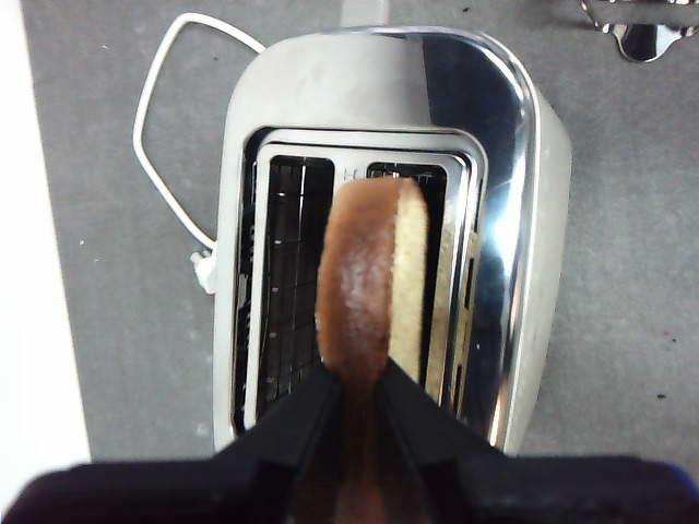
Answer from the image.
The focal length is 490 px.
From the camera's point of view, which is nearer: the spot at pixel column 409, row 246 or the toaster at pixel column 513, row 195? spot at pixel column 409, row 246
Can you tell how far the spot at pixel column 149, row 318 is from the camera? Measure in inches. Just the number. 21.7
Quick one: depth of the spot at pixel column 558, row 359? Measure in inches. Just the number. 14.2
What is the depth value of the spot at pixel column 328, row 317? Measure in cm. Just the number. 10.7
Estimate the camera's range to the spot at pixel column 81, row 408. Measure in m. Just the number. 0.608
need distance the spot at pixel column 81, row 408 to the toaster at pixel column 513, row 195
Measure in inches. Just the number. 24.0
